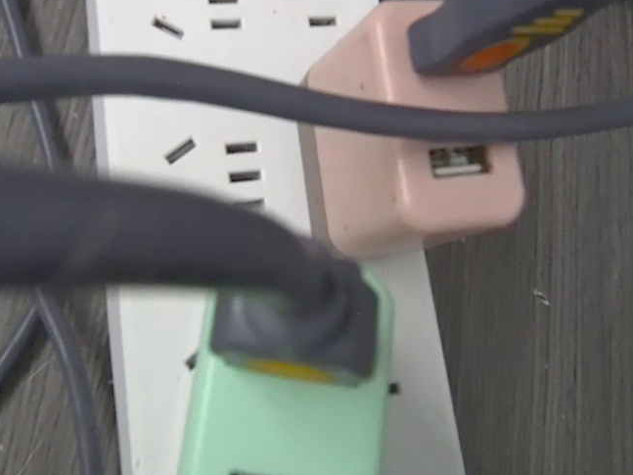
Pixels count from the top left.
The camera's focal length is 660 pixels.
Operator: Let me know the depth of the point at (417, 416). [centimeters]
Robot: 15.8 cm
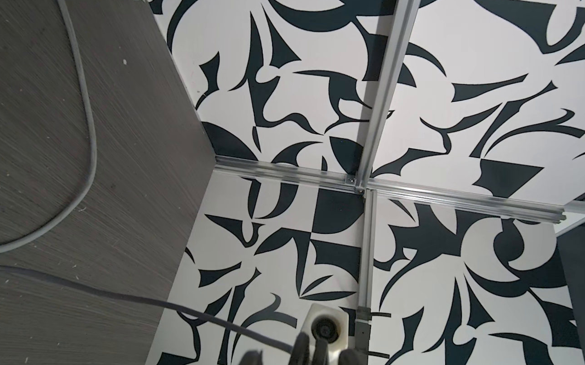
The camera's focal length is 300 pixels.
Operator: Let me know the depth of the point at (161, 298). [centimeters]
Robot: 65.4 cm
